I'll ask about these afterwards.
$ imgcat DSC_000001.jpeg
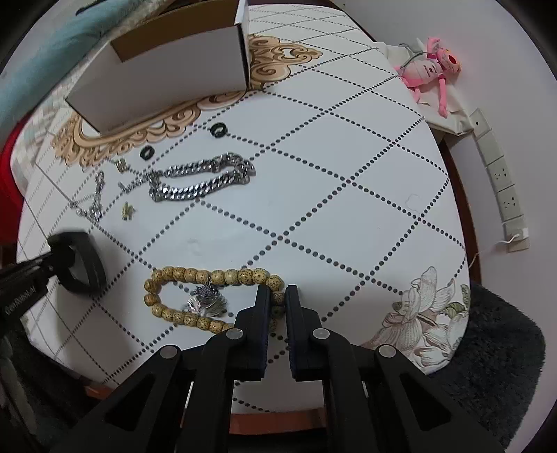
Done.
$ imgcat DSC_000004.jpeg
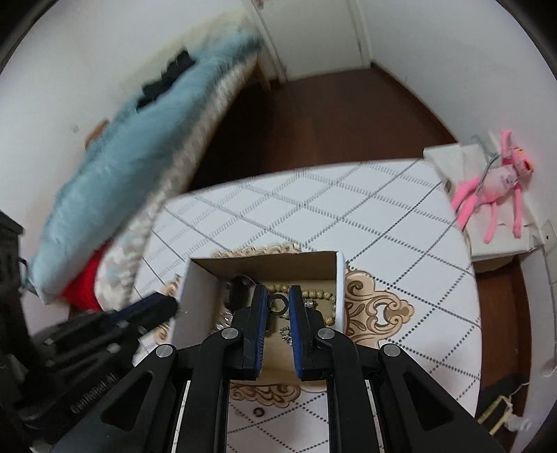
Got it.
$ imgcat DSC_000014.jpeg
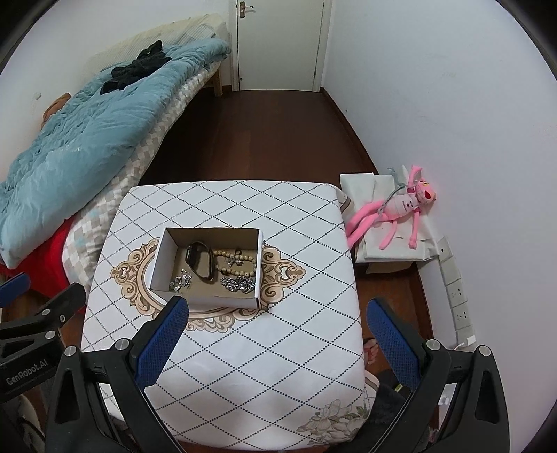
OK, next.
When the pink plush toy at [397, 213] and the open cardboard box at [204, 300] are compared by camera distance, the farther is the pink plush toy.
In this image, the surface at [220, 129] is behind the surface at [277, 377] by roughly one hundred eleven centimetres.
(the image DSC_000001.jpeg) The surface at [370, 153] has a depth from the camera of fifteen centimetres.
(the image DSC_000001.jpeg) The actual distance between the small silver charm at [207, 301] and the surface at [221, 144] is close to eleven centimetres.
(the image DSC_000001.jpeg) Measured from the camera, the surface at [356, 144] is fifteen centimetres away.
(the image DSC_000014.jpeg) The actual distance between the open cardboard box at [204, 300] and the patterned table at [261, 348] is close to twelve centimetres.
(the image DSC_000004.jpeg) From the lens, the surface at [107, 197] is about thirty-seven centimetres away.
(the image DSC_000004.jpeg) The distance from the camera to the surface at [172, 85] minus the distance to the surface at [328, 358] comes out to ninety-one centimetres.
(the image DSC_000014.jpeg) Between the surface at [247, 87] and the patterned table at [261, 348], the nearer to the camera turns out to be the patterned table at [261, 348].
